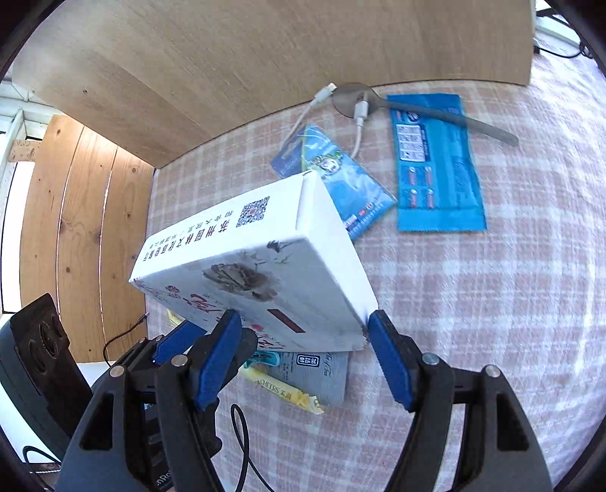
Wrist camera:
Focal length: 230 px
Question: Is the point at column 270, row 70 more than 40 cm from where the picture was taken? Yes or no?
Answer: No.

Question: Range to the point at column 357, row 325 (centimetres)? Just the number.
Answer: 12.0

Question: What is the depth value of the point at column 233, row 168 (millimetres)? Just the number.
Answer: 261

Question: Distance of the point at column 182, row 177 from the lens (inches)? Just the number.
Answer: 12.6

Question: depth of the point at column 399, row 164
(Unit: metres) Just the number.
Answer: 0.167

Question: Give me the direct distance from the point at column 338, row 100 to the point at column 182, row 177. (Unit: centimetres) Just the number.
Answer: 26.4

